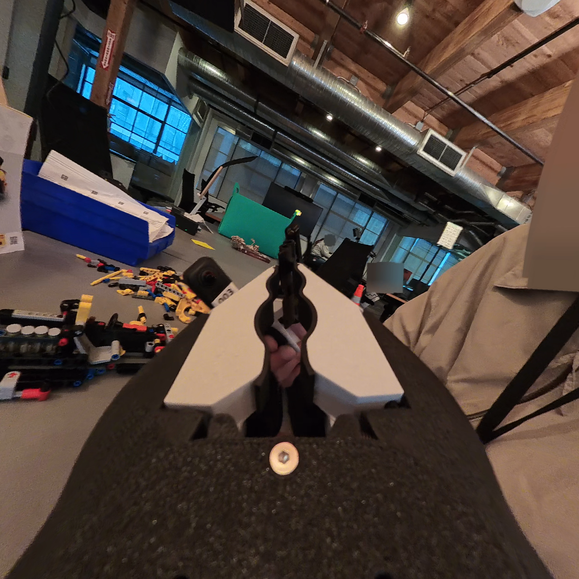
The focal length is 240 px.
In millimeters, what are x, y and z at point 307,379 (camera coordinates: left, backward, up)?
(-5, -73, -27)

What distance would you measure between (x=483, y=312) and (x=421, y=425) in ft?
1.174

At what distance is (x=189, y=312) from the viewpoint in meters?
0.420

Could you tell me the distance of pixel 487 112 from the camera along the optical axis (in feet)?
10.690

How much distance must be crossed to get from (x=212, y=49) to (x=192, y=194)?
3319mm

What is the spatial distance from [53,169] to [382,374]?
77.2 cm

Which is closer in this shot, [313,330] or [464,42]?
[313,330]

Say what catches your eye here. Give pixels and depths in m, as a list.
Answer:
- grey table [62, 438]: 0.177 m

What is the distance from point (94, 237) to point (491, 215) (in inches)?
209.43

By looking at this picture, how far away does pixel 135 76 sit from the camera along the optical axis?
4901 mm

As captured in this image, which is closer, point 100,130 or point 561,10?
point 100,130

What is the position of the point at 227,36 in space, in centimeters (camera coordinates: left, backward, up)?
(72.7, -286.5, 298.2)

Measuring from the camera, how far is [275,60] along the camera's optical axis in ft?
9.604

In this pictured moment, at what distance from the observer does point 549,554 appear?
16.8 cm

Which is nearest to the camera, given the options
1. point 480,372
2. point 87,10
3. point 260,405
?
point 260,405

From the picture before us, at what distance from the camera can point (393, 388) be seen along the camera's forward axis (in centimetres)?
6.7

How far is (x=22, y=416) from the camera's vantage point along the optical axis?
18.0 cm

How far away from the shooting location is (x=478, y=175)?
11.815ft
